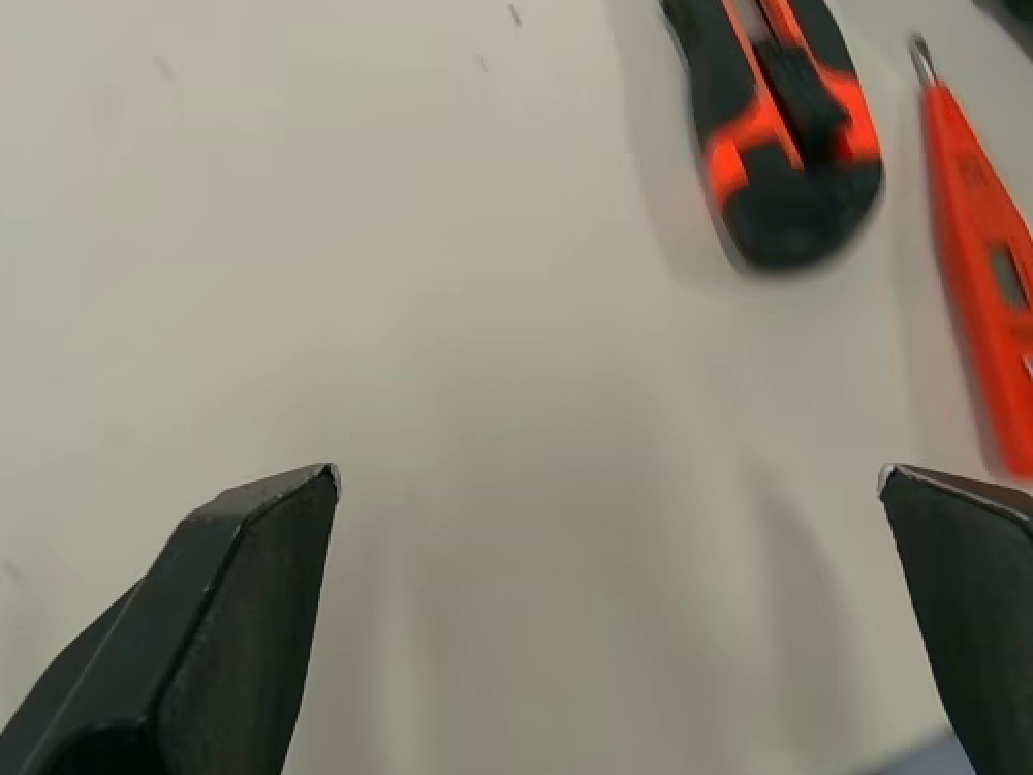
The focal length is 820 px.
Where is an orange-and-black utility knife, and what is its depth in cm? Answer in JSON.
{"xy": [784, 125], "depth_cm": 17.1}
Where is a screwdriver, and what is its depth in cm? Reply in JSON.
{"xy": [1027, 368], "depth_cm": 15.7}
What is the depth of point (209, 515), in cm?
7.9
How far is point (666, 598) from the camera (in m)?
0.149
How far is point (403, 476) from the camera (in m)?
0.154
